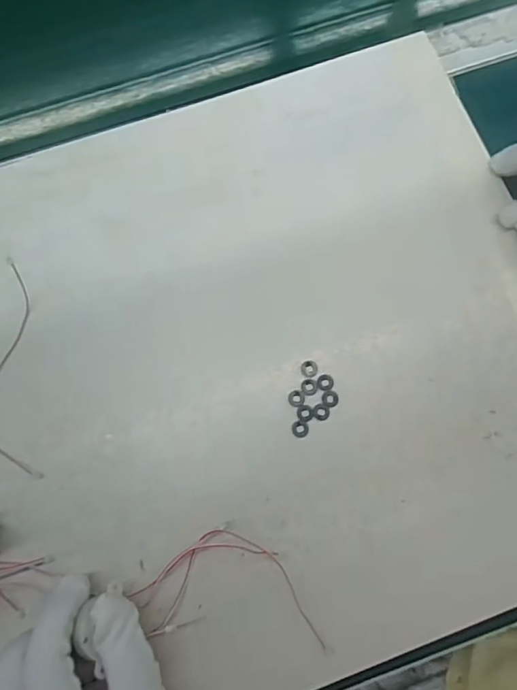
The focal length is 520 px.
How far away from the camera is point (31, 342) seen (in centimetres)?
33.2

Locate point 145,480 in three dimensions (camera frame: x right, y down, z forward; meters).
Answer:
(-0.069, 0.083, 0.315)

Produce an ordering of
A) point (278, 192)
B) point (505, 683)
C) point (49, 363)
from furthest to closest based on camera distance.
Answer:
point (278, 192)
point (49, 363)
point (505, 683)

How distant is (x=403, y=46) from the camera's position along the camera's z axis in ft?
1.271

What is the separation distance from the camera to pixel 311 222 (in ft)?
1.182

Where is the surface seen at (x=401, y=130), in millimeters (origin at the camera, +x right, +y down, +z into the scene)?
(104, -156, 376)

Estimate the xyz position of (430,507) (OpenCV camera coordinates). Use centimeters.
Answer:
(10.4, 9.8, 31.3)

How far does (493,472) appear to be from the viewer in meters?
0.317

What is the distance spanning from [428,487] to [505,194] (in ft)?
0.679

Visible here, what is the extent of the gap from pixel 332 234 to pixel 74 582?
268 mm

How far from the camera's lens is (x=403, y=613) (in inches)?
11.73

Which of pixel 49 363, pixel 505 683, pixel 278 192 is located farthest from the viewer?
pixel 278 192

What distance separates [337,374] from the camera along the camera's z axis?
33.2 centimetres

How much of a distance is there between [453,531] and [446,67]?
32.7cm

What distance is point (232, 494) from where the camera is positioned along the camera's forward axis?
1.029 feet

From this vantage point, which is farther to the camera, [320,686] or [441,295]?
[441,295]

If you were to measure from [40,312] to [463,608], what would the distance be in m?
0.313

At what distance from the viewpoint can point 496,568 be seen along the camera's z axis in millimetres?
303

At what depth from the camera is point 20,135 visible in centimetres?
37.4

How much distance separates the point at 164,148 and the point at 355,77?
0.500 ft

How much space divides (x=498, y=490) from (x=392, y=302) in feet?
0.440

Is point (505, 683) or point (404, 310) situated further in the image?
point (404, 310)

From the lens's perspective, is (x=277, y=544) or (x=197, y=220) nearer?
(x=277, y=544)
